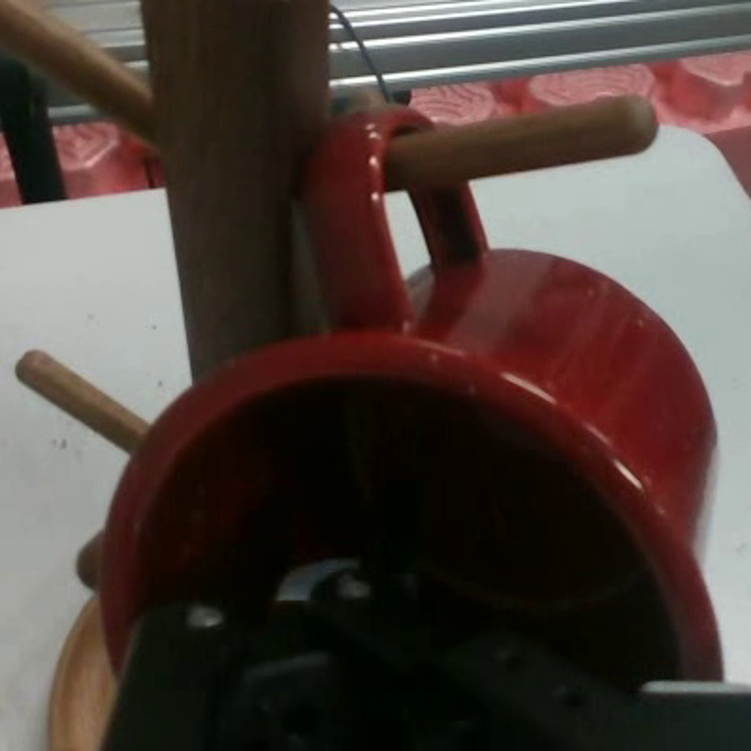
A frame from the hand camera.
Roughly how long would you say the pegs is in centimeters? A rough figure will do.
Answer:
4 cm
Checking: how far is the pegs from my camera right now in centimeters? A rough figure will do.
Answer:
18 cm
